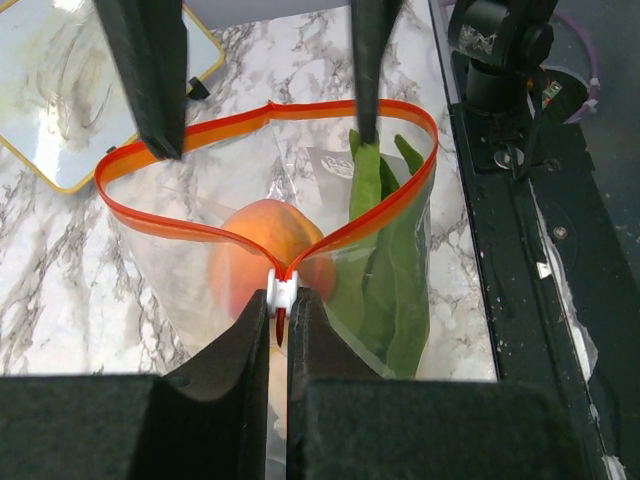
Operator: How far into the scene is the spot at (57,186), counting from the camera, in millimeters? Tell me briefly.
Robot: 527 mm, roughly.
Operator: is the spot at (27,215) closer than 400 mm to the camera
Robot: No.
Operator: Tell me the distance from the viewpoint to the spot at (438,244). Use millimeters. Tell me briefly.
Robot: About 434 mm from the camera.
Operator: The spot at (352,300) or the spot at (515,353): which one is nearer the camera? Tell me briefly.
Robot: Should be the spot at (352,300).
Operator: How far is the spot at (19,193) from where the picture was taken, in millimeters? Tell me briefly.
Robot: 589 mm.
Operator: Guess how far the spot at (632,134) is from the lens. Use millimeters. Tell me briefly.
Robot: Maybe 456 mm.
Operator: Any idea how far the spot at (19,193) is from the spot at (57,186), in millimeters? Tell me briefly.
Robot: 112 mm or so.
Operator: If I drew a straight line from the spot at (352,300) to the spot at (515,353), how long would it be, in millimeters? Answer in a sentence.
Robot: It comes to 257 mm.
